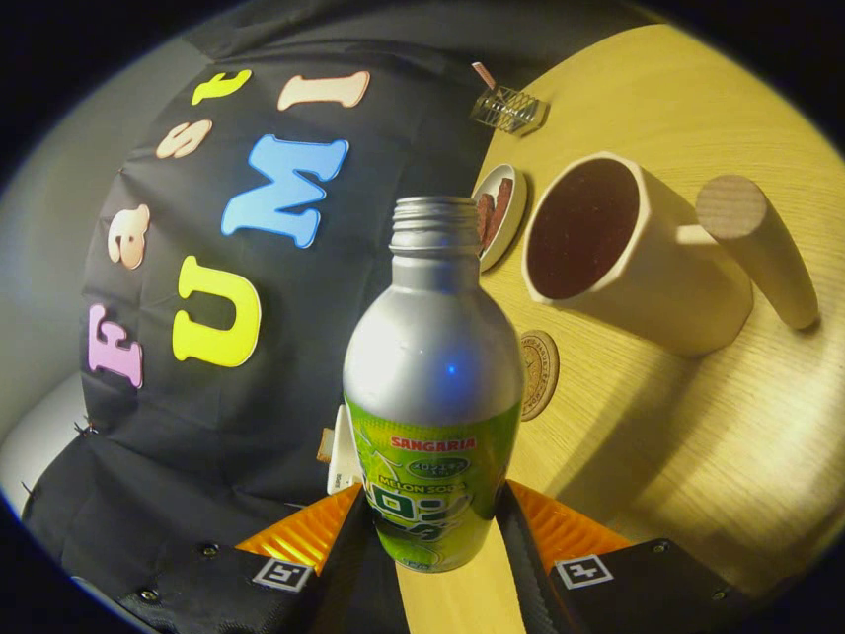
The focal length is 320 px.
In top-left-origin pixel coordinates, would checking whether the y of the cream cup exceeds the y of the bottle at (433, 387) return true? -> no
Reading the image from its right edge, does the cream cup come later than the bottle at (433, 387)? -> no
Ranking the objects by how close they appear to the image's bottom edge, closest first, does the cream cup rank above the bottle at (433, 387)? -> no
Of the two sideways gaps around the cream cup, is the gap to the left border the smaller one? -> no
